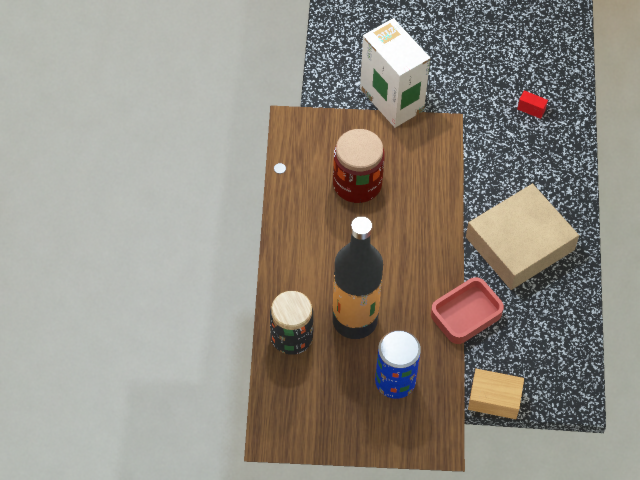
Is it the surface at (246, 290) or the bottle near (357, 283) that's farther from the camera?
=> the surface at (246, 290)
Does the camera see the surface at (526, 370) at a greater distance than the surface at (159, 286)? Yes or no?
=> no
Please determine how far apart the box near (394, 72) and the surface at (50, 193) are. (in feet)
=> 4.5 feet
